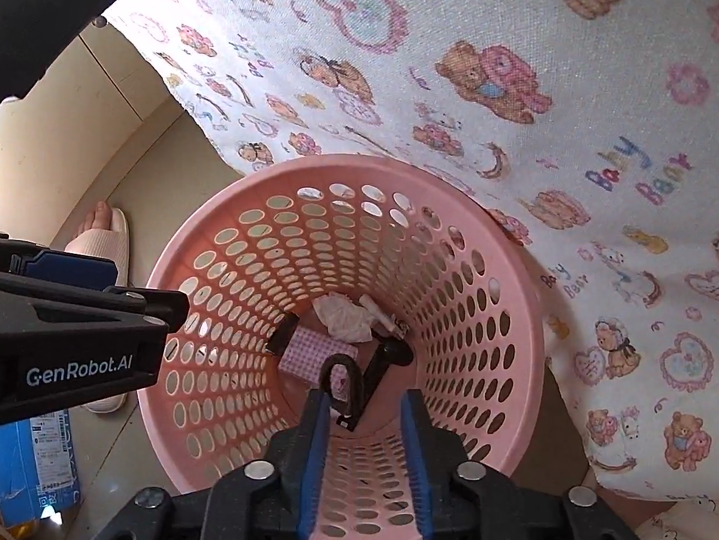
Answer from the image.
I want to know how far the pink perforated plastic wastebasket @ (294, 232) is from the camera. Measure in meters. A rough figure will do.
0.28 meters
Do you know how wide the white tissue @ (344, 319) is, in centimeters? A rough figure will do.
4 centimeters
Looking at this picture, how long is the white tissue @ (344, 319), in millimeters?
77 millimeters
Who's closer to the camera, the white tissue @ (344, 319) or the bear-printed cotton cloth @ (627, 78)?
the bear-printed cotton cloth
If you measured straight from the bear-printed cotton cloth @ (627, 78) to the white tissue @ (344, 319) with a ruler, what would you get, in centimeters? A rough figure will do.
37 centimeters
